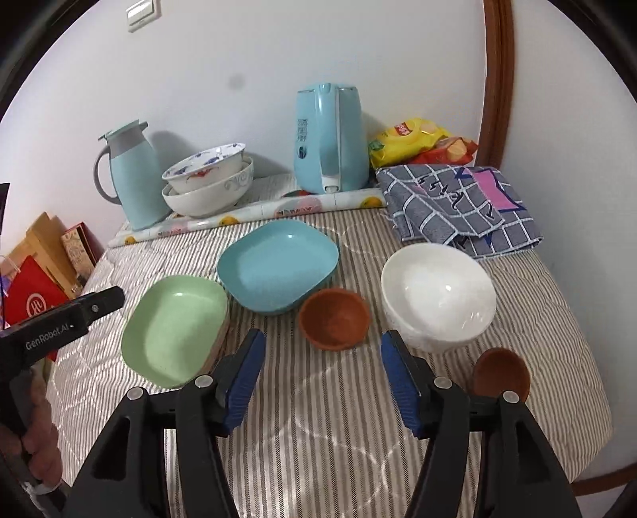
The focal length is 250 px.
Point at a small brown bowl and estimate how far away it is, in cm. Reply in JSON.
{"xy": [335, 319], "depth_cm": 26.3}
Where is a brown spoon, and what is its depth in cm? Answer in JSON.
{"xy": [502, 375], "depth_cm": 18.3}
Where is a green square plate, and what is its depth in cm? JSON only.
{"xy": [175, 331], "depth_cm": 26.0}
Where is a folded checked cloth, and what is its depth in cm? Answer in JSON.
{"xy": [458, 203], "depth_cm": 34.2}
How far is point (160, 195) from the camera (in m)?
0.432
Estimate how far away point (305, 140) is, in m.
0.376
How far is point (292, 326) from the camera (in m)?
0.270
